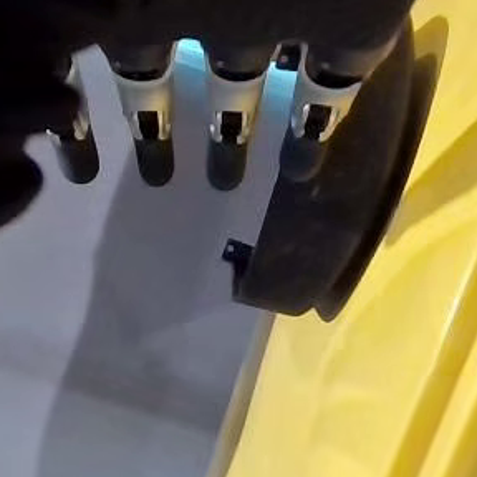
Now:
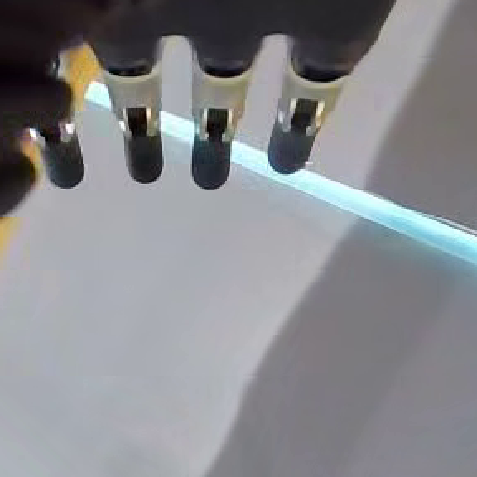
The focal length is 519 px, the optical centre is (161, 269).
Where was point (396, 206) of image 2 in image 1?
hidden
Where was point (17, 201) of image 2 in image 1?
on the gripper
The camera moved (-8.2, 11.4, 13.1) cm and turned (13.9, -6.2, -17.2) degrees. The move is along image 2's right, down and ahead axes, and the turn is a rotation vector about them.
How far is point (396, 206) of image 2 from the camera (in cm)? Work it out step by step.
Match in image 1: hidden, so can't triangulate
Depth by eye ≈ 73.3 cm
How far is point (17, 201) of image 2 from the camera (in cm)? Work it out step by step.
Match in image 1: it moves with the camera, so can't triangulate
Depth by eye ≈ 7.3 cm
